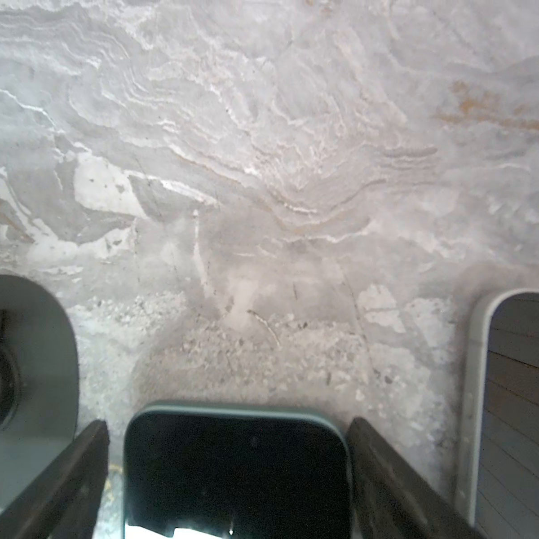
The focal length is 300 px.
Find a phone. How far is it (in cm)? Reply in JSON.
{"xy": [239, 472], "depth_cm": 9.2}
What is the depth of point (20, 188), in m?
0.127
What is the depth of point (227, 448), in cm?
9.3
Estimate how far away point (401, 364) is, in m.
0.098
